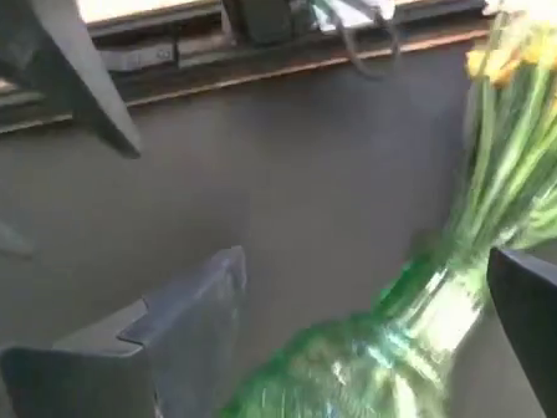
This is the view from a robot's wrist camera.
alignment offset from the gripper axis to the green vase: left 2 mm, down 48 mm
